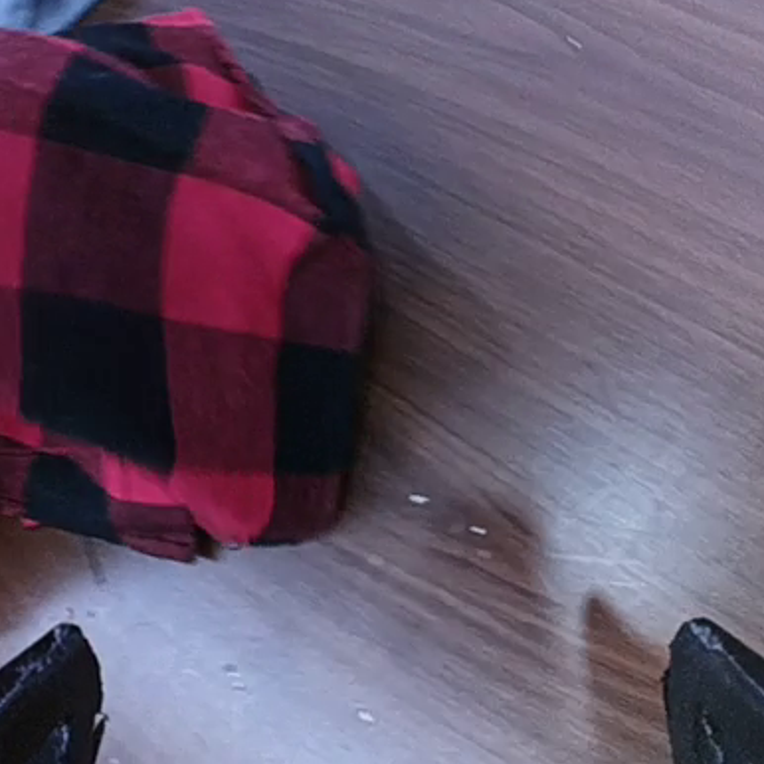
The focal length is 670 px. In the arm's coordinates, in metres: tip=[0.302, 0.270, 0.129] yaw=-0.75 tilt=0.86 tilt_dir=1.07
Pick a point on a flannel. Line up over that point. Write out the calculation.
Flannel: at (70, 242)
Where the gripper would land: (483, 629)
Error right in the picture ≈ -0.073 m
Error up in the picture ≈ 0.087 m
Picture right, in the arm's axes = (cos(yaw), sin(yaw)) = (cos(-0.75), sin(-0.75)) = (0.732, -0.682)
Picture up, in the arm's axes = (-sin(yaw), cos(yaw)) = (0.682, 0.732)
Move = error right · picture right + error up · picture up = -0.073 · (0.732, -0.682) + 0.087 · (0.682, 0.732) = (0.006, 0.113) m
New position = tip + move = (0.302, 0.270) + (0.006, 0.113) = (0.308, 0.383) m
Distance to move = √(0.006² + 0.113²) = 0.113 m
Lined up before moving (within 0.02 m)? 0.113 ≥ 0.02, so no
